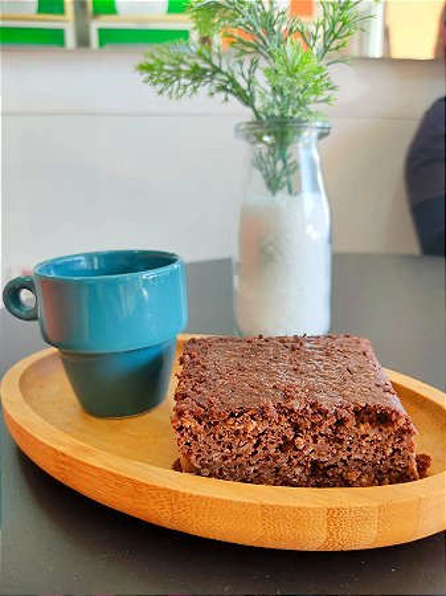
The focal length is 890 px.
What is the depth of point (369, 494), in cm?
31.2
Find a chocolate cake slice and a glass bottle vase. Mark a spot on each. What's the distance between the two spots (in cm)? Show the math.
Chocolate cake slice: pixel (291, 412), depth ≈ 33.0 cm
Glass bottle vase: pixel (283, 232), depth ≈ 46.4 cm
Offset in the image plane ≈ 7.7 cm
Depth offset = 46.4 - 33.0 = 13.4 cm
Straight-line distance = √(offset in the image plane² + depth offset²) = √(7.7² + 13.4²) = 15.5 cm
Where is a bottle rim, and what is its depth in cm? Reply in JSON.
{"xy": [281, 127], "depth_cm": 44.7}
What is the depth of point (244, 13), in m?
0.427
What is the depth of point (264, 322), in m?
0.475
